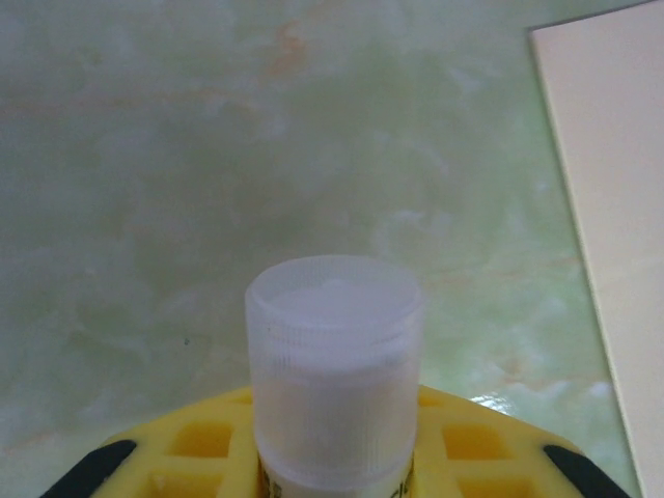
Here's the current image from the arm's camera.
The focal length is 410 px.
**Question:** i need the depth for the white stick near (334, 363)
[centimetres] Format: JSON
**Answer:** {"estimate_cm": 4.8}

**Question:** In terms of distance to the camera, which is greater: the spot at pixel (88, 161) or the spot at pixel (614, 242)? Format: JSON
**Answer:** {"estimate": "spot at pixel (614, 242)"}

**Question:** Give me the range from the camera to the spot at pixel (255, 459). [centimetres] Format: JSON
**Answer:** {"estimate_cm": 6.3}

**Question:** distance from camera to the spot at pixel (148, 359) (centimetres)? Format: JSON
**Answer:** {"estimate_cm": 10.9}

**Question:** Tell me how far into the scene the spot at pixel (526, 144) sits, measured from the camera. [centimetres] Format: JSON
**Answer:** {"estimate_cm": 12.7}

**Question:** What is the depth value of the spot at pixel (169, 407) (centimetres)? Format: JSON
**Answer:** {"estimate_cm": 11.1}

